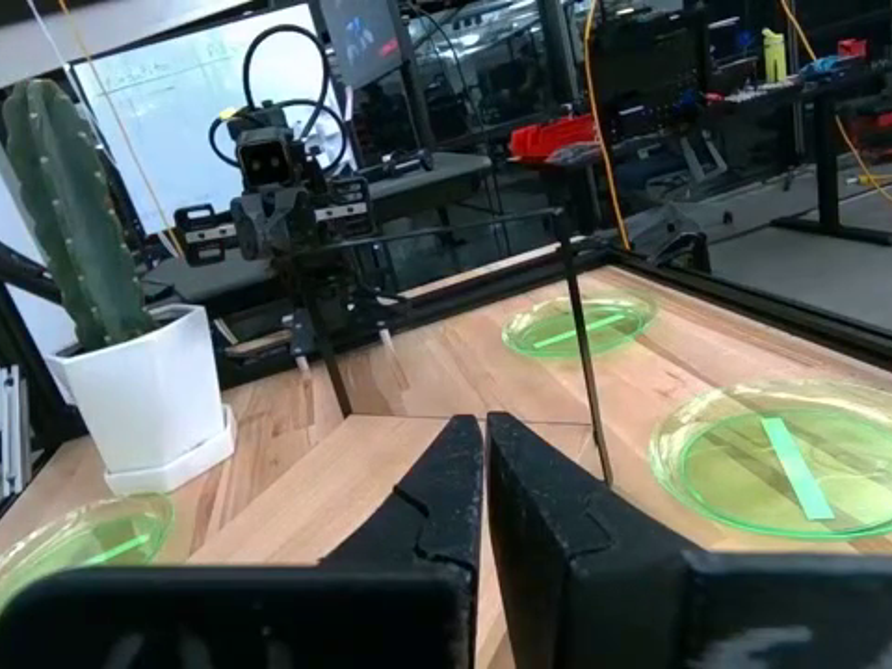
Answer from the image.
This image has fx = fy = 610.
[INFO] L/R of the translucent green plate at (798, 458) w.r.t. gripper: right
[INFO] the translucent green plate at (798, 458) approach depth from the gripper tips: 8.5 inches
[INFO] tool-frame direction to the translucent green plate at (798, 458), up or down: down
